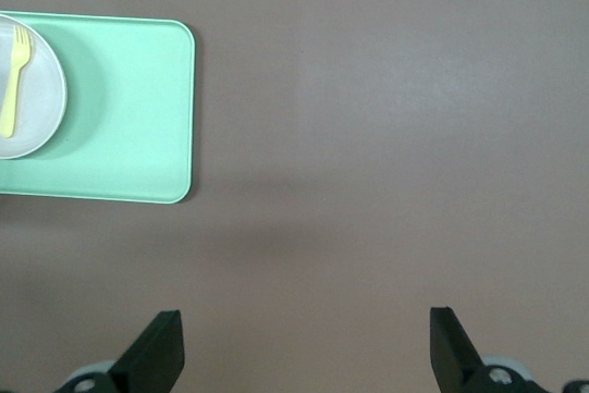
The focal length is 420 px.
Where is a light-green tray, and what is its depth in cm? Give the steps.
Location: (120, 146)
Endpoints: (82, 197), (91, 17)
Apparent span = sqrt((91 - 82)^2 + (197 - 17)^2) = 180 px
Real span ≈ 26.7 cm
Depth = focal length * real span / apparent span = 420 * 26.7 / 180 = 62.3 cm
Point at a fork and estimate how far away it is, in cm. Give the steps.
Location: (21, 53)
Endpoints: (6, 138), (25, 28)
Apparent span = sqrt((25 - 6)^2 + (138 - 28)^2) = 112 px
Real span ≈ 16.3 cm
Depth = focal length * real span / apparent span = 420 * 16.3 / 112 = 61.1 cm
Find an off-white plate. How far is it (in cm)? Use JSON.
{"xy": [43, 81], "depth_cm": 61.4}
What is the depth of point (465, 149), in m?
0.611
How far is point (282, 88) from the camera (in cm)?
61.0
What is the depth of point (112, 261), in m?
0.640
